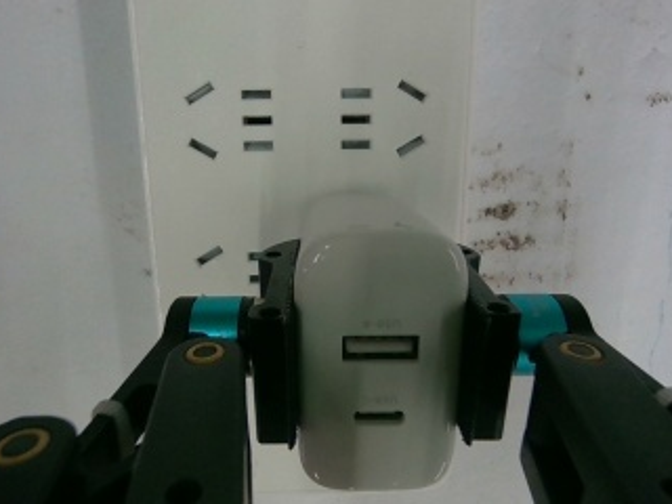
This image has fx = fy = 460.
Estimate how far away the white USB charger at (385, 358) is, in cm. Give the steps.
True size ~ 2.8 cm
Opposite edges: (301, 358), (456, 358)
Apparent size = 456 - 301 = 155 px
Depth = focal length * true size / apparent size = 460 * 2.8 / 155 = 8.3 cm
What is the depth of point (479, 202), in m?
0.151
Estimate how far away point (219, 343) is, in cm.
7.3
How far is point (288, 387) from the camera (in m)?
0.079
